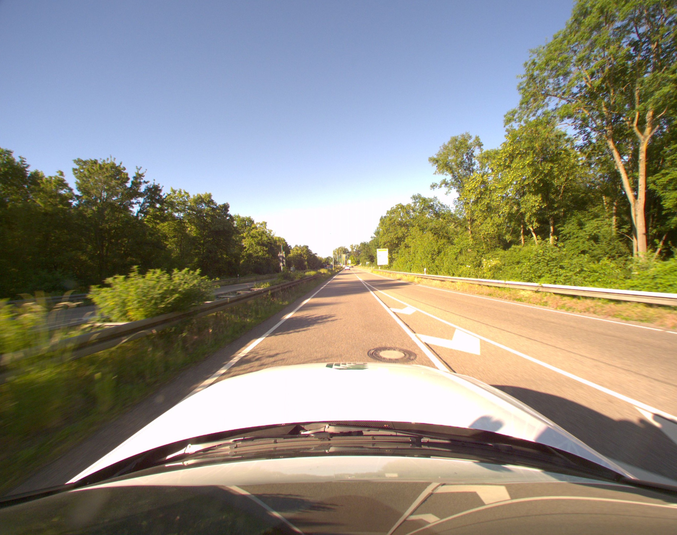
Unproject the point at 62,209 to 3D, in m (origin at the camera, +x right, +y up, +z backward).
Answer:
(-24.95, 4.93, -22.46)

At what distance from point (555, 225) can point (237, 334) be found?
39572 millimetres

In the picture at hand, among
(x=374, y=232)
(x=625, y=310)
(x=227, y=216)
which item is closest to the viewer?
(x=625, y=310)

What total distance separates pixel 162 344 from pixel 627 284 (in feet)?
50.2

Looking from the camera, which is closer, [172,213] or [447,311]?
[447,311]

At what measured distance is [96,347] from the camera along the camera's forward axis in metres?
3.47

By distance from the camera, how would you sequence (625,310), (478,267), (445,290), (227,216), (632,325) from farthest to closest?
(227,216) > (478,267) > (445,290) > (625,310) > (632,325)

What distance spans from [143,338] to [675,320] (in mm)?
11774

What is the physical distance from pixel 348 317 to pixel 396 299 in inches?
188

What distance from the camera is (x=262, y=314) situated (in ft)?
26.9

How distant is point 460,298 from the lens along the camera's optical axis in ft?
40.5

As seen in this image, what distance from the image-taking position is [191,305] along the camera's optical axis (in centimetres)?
552

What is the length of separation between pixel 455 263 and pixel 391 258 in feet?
114

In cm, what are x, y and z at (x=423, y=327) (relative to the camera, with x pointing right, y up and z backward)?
(201, -153, -634)

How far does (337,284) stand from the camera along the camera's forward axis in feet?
74.7

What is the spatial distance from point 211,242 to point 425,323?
35977mm

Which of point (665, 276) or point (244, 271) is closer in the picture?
point (665, 276)

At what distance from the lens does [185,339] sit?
4931 millimetres

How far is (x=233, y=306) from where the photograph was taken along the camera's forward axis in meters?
7.86

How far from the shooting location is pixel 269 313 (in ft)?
28.1

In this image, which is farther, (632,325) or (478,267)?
(478,267)

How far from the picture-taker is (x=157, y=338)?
4.57m

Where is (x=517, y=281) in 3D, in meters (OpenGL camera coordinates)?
(9.04, -0.81, -13.17)
